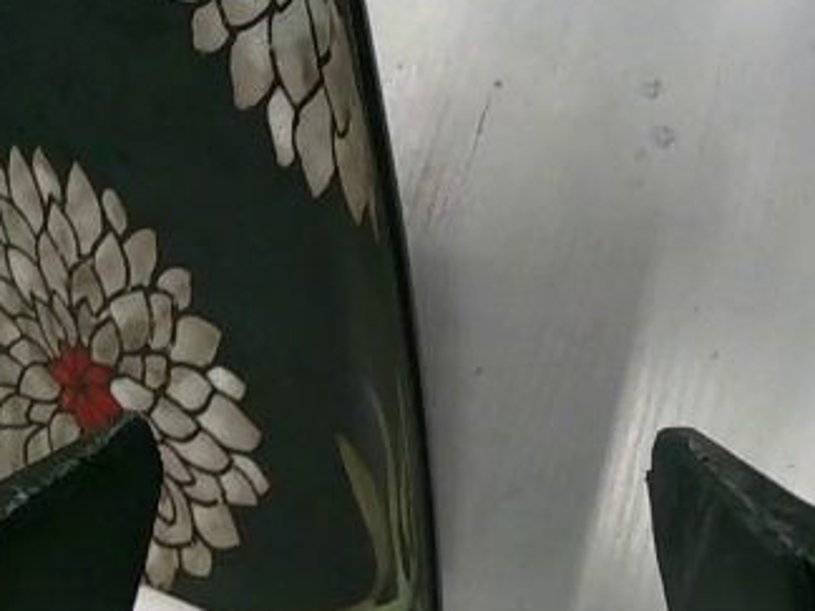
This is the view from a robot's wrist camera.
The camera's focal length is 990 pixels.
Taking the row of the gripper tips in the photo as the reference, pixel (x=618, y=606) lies below it.
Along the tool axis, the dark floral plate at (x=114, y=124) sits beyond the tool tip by 100mm.
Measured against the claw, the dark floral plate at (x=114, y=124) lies left.
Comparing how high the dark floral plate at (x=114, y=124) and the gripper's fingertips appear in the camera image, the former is higher.
